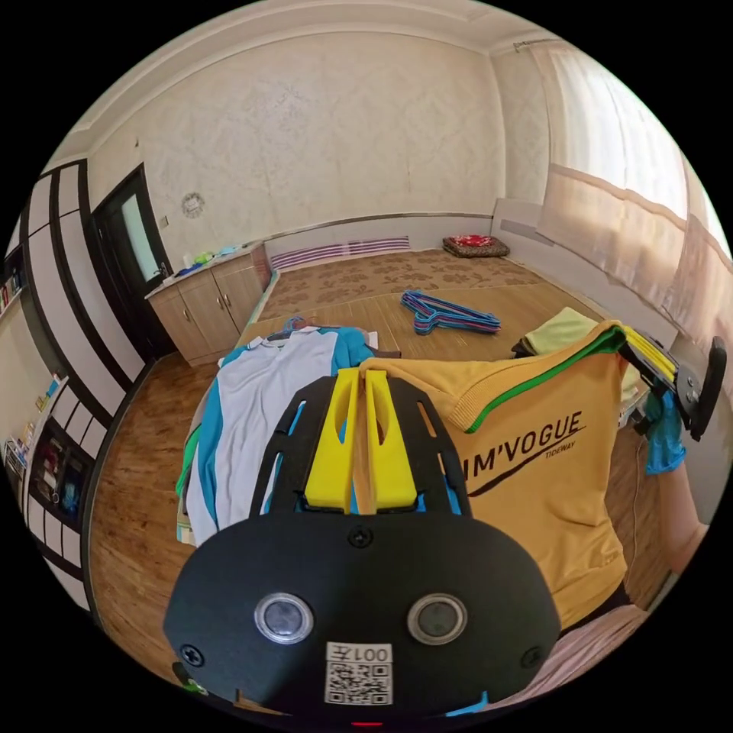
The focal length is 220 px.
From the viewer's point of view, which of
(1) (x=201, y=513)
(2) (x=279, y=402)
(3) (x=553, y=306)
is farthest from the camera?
(3) (x=553, y=306)

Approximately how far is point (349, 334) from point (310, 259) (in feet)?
4.402

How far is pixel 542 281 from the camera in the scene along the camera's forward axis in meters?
1.131

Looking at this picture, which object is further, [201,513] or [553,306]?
[553,306]

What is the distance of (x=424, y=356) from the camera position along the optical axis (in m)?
0.677

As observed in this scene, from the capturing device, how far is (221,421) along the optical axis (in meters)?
0.506

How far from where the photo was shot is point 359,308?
98.7 centimetres

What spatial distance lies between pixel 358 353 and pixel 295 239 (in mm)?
1497

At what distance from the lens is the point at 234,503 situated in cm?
35.9

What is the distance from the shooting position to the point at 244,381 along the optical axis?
612 mm

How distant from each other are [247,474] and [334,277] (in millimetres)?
1308

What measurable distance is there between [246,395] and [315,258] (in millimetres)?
1468

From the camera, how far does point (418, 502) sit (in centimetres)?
6.3

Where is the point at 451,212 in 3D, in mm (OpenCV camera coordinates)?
(740, -1430, 1547)

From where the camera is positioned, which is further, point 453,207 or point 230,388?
point 453,207

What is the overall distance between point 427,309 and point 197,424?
0.900 meters

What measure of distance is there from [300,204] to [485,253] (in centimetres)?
156.6

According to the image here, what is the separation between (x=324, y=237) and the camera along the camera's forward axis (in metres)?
1.560

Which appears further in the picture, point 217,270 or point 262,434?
point 217,270

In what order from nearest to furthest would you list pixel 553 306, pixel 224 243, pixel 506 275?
pixel 553 306, pixel 506 275, pixel 224 243

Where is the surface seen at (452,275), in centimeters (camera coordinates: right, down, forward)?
(52.9, -61.4, 123.7)

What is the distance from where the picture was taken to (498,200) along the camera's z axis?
1428 mm

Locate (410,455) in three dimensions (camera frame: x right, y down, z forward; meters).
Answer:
(0.015, 0.031, 0.075)
